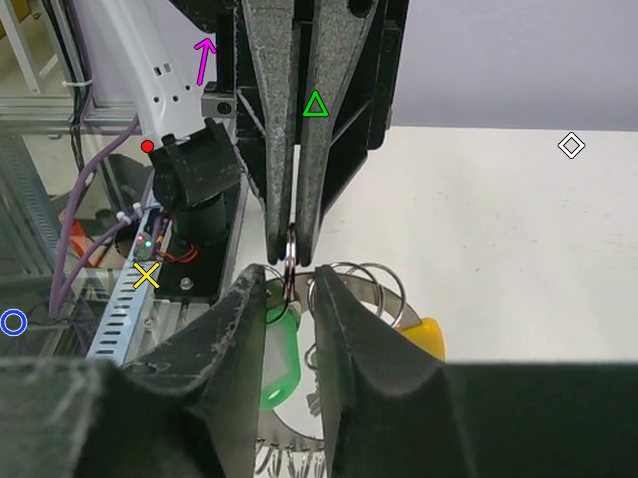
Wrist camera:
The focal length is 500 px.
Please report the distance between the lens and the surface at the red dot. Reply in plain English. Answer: Depth: 0.487 metres.
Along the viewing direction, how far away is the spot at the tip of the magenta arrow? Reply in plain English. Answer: Maybe 0.742 metres.
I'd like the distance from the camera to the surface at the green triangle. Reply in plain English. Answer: Its depth is about 0.145 metres.
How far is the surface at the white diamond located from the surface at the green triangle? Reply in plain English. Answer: Around 0.717 metres, point to point.
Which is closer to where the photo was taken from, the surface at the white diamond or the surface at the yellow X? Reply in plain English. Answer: Going with the surface at the yellow X.
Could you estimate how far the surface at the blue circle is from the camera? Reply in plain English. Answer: Roughly 0.649 metres from the viewpoint.
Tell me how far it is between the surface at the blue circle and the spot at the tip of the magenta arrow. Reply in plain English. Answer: About 0.484 metres.
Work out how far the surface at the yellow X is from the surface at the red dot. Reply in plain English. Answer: Roughly 0.149 metres.
